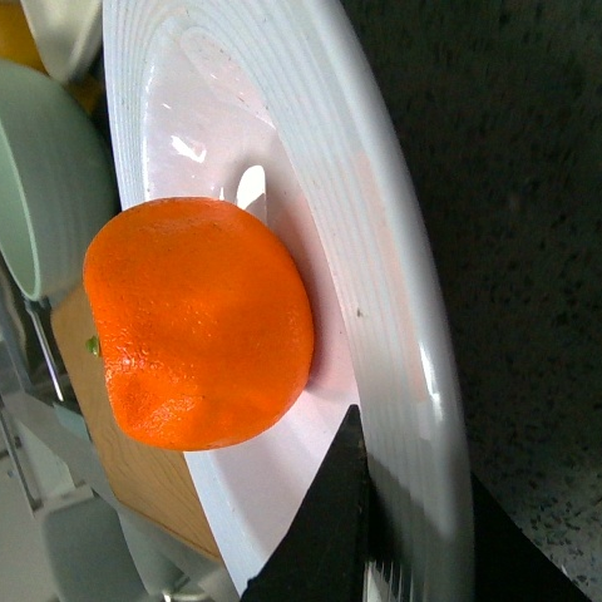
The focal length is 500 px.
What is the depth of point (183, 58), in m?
0.145
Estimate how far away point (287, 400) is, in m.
0.144
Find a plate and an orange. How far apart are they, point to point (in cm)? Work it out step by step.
Plate: pixel (343, 226), depth ≈ 6.9 cm
Orange: pixel (198, 320), depth ≈ 12.5 cm
Offset across the image ≈ 3.8 cm
Depth offset = 12.5 - 6.9 = 5.6 cm
Straight-line distance = √(offset across the image² + depth offset²) = √(3.8² + 5.6²) = 6.8 cm
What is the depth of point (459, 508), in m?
0.062
